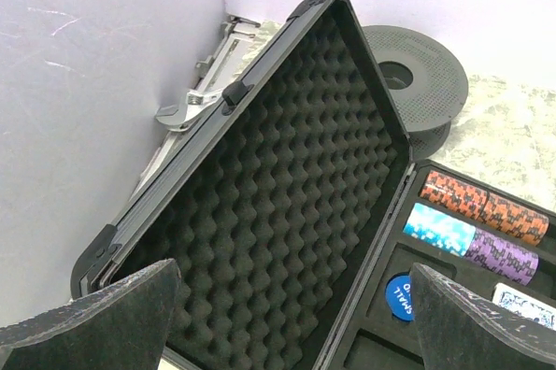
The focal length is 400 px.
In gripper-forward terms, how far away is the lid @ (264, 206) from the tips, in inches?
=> Around 5.5 inches.
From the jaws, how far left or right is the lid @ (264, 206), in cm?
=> 3.2 centimeters left.
